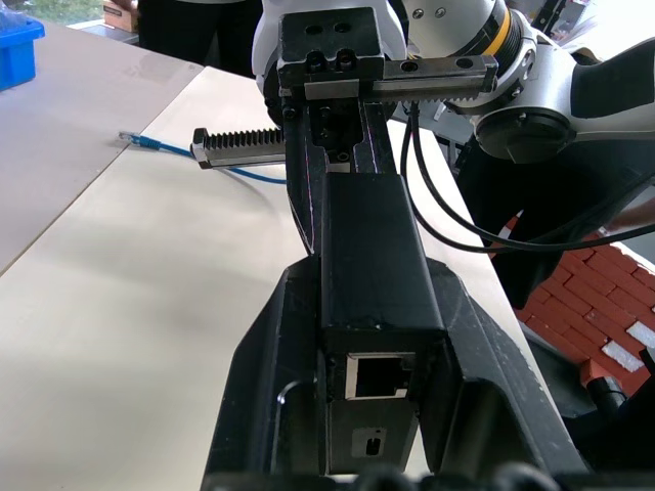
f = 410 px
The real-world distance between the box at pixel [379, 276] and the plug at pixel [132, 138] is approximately forty-one centimetres.
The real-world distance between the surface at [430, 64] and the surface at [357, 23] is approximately three centimetres.
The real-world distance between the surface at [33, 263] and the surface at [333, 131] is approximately twenty-four centimetres.
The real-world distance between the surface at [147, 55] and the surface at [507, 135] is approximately fifty-five centimetres.
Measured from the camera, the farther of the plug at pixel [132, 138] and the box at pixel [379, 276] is the plug.
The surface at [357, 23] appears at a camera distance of thirteen centimetres.
